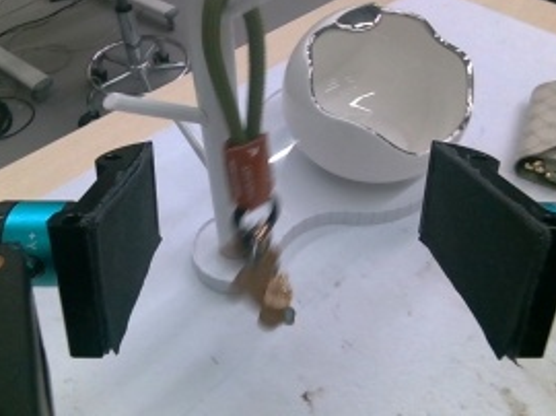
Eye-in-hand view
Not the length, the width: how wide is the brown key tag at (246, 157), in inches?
The brown key tag at (246, 157) measures 0.7 in across.
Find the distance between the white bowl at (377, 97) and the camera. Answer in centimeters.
The camera is separated from the white bowl at (377, 97) by 36.8 cm.
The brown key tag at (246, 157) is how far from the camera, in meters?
Measured from the camera, the brown key tag at (246, 157) is 0.201 m away.
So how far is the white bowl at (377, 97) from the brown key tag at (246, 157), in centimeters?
Taking depth into account, the white bowl at (377, 97) and the brown key tag at (246, 157) are 20.5 cm apart.
